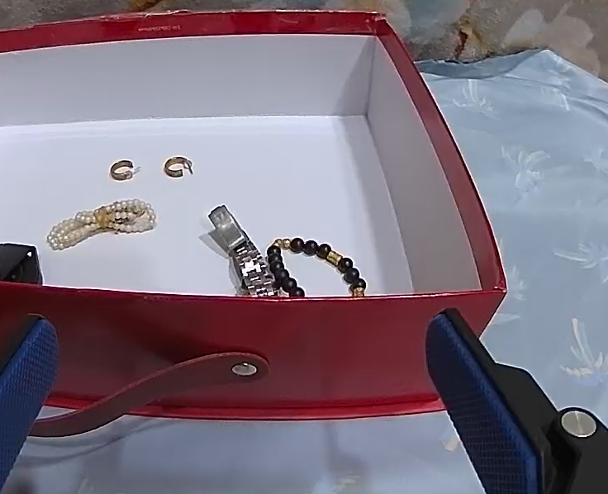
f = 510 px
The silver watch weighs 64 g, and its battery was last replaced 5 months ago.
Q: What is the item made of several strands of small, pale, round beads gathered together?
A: It is a multi-strand pearl-like bracelet.
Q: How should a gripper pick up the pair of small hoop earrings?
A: Pick them up one at a time with a gentle, precise pinch so they don't bend or slip away.
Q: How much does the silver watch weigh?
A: 64 g
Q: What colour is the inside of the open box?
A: White
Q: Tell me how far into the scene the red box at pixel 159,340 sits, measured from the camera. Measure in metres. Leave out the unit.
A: 0.18
